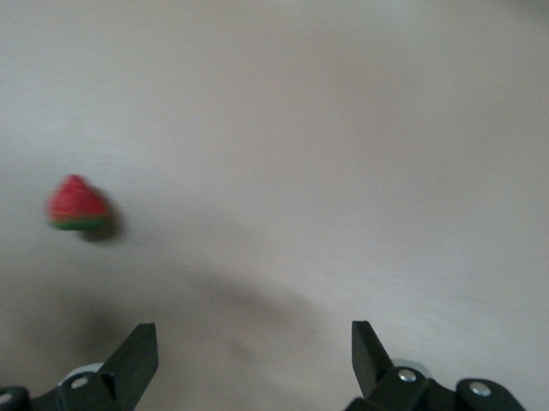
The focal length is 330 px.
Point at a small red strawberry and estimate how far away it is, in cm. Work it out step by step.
Position in the image: (75, 207)
Endpoints: (57, 190), (93, 228)
Span in pixels = sqrt((93 - 57)^2 + (228 - 190)^2) = 52 px
Actual span ≈ 3.3 cm
Depth = focal length * actual span / span in pixels = 330 * 3.3 / 52 = 20.9 cm
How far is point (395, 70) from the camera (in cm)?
24.7
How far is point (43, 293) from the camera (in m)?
0.214
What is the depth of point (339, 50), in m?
0.248
